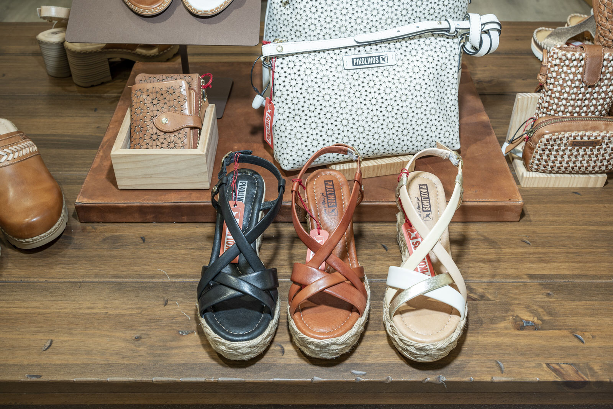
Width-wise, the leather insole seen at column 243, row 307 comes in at 3.2 inches.
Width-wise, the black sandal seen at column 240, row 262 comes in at 3.2 inches.
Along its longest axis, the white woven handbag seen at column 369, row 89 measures 12.7 inches.
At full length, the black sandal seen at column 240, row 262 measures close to 9.4 inches.
